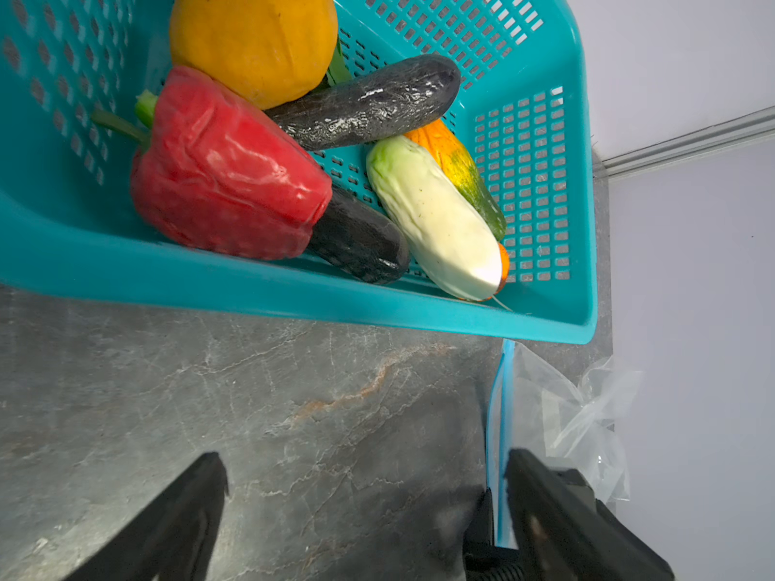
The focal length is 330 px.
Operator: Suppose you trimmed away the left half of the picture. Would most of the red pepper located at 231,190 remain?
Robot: no
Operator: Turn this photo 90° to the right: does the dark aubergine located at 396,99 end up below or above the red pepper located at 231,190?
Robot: below
